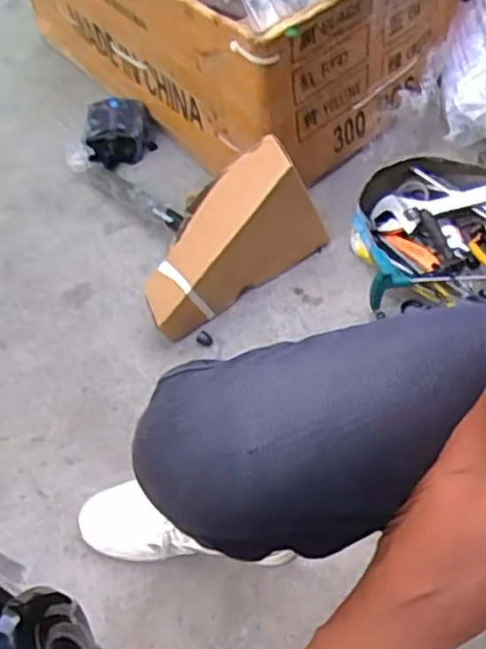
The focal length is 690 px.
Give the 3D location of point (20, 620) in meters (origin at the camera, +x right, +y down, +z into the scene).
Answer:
(-0.083, 0.112, 0.262)

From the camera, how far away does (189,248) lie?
958 millimetres

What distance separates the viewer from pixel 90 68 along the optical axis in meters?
1.29

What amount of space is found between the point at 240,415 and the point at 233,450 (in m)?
0.02

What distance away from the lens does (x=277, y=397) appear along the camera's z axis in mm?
393

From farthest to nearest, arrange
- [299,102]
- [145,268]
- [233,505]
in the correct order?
[145,268]
[299,102]
[233,505]

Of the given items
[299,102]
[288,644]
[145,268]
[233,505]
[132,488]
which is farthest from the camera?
[145,268]

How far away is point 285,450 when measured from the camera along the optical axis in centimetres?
37.8

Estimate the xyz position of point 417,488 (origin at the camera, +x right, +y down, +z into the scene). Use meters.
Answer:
(0.111, 0.104, 0.421)

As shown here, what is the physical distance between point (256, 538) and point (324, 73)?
742 mm

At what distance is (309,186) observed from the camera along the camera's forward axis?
1.12 m

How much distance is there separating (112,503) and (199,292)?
11.90 inches

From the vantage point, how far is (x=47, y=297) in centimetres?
107.7

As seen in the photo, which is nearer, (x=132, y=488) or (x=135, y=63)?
(x=132, y=488)

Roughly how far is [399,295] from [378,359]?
1.976ft

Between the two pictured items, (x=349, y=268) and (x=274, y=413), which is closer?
(x=274, y=413)

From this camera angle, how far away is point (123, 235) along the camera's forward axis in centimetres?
111.7

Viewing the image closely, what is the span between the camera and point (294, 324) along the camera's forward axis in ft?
3.42

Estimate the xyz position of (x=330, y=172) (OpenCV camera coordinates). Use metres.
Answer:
(0.142, -0.238, 1.114)

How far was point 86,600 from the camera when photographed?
85.8cm

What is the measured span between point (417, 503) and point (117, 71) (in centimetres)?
97.3

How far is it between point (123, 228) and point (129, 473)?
39.9cm

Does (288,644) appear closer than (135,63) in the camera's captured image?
Yes
